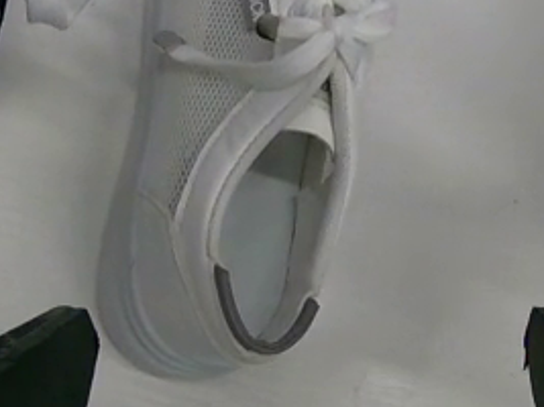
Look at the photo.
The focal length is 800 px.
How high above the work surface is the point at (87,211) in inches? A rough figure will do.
0
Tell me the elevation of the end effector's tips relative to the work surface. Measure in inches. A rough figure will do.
7
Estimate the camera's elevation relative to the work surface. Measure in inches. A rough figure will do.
12
